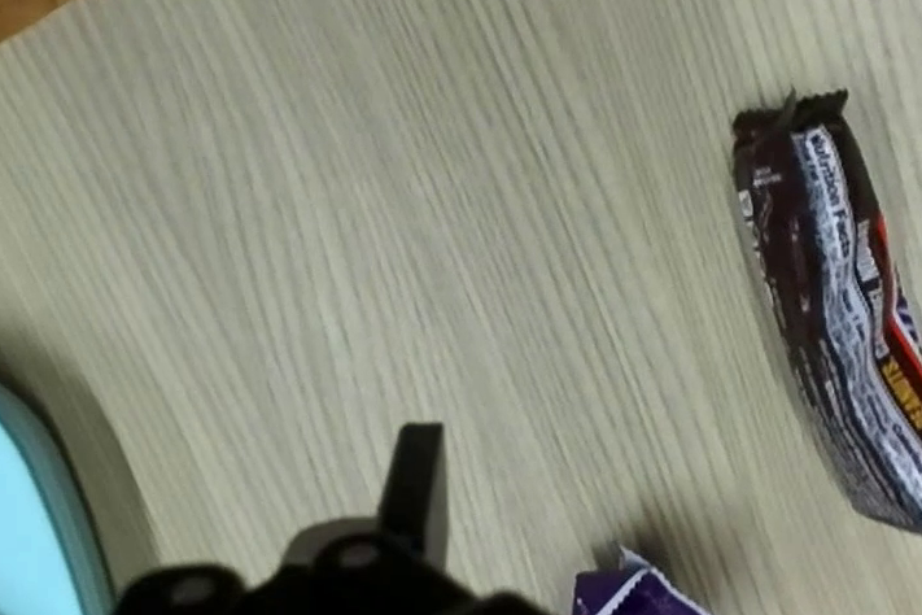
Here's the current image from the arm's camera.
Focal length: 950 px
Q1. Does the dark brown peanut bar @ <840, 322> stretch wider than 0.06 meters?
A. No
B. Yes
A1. A

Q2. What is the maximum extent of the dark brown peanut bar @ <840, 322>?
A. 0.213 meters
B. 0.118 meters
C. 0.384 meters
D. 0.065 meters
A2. B

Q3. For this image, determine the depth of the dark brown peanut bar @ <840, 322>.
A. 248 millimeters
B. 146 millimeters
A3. A

